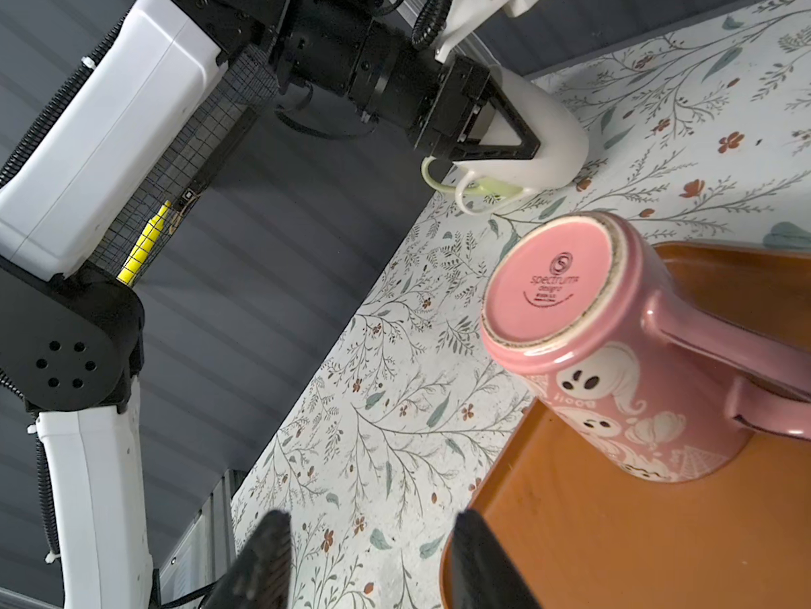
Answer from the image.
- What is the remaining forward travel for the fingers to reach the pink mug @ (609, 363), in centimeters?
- Roughly 8.8 centimeters ahead of the tips.
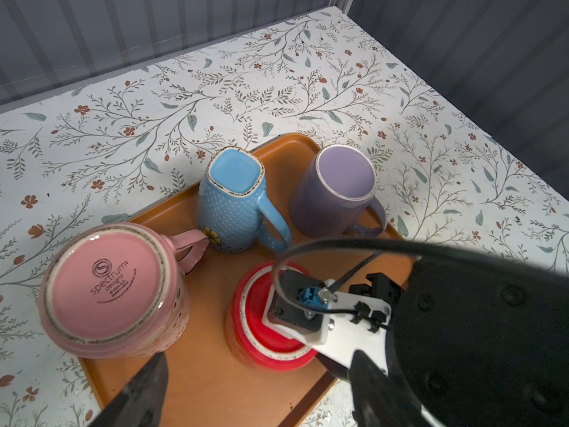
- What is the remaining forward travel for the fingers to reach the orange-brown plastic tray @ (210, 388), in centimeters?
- Roughly 9.2 centimeters ahead of the tips.
